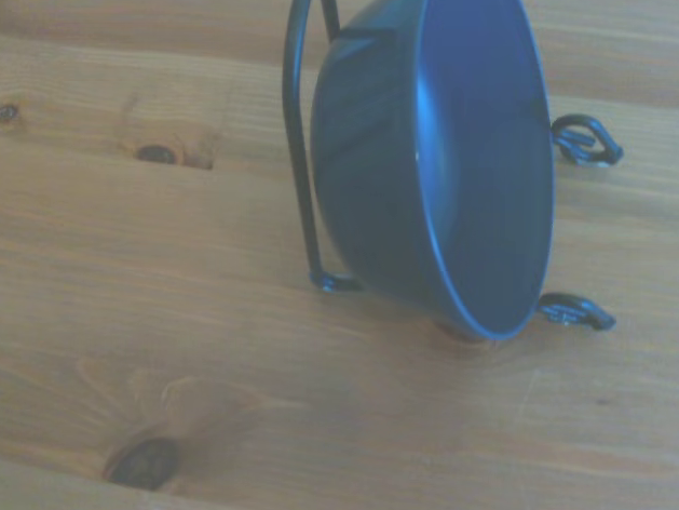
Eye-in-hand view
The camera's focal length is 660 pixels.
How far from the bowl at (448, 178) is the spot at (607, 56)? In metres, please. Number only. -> 0.099
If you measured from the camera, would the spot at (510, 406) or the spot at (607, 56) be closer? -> spot at (510, 406)
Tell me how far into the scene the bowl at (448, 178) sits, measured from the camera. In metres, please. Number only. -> 0.291
